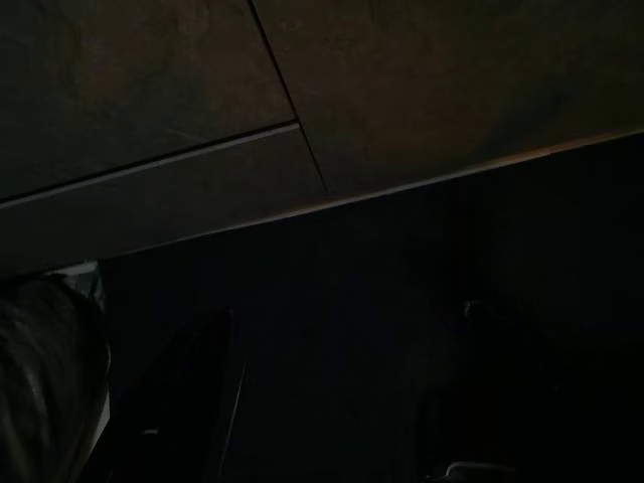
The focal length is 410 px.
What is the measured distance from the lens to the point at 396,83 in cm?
35.7

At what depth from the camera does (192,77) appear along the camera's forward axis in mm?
303

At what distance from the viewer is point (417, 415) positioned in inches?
25.98

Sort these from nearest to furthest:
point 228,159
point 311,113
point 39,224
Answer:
point 311,113 → point 228,159 → point 39,224

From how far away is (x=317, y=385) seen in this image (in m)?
0.701

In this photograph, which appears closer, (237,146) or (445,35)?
(445,35)

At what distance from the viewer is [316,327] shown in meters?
0.719

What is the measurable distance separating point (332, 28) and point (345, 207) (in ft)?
1.554

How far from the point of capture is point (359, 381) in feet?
2.255

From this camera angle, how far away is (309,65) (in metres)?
0.313

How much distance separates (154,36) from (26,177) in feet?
0.814

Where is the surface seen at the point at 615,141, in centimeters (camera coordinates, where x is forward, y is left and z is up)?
(65.1, -46.9, 16.3)

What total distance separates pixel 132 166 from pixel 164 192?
8.3cm

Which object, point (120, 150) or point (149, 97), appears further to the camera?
point (120, 150)

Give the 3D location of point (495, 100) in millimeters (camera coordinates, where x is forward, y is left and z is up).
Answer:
(422, -178, 149)

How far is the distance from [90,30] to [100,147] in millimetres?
147

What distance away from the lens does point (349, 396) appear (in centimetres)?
68.6

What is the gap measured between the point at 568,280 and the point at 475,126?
0.331 metres

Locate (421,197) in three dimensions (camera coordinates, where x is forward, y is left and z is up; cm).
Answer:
(71.9, -16.8, 7.8)

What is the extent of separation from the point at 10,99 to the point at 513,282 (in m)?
0.675

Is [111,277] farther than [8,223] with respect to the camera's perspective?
Yes

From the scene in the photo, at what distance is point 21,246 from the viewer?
1.927 ft

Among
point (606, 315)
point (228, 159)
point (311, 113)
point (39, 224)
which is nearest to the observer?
point (311, 113)
